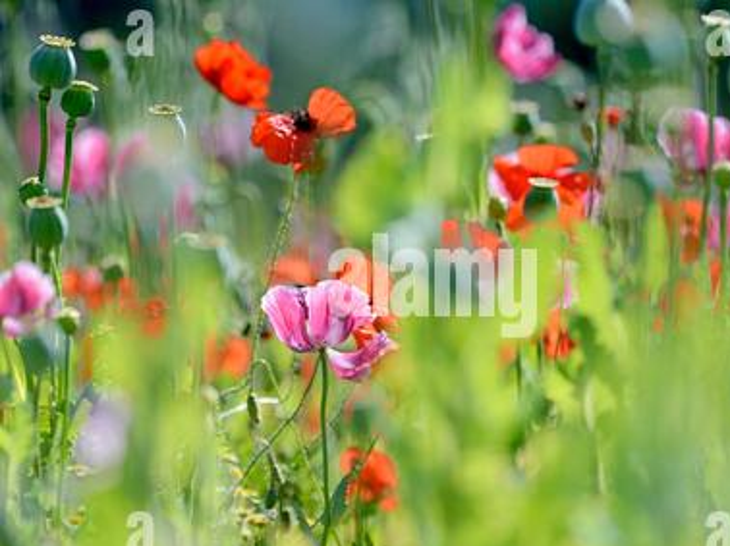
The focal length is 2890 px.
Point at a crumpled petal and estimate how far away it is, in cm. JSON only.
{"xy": [360, 357], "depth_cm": 188.6}
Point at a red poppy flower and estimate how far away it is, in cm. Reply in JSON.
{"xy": [302, 128], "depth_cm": 202.9}
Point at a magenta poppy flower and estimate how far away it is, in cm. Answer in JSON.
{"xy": [327, 325], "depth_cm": 184.6}
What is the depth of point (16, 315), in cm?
187.5
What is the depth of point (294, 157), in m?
2.016
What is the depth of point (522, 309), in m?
1.487
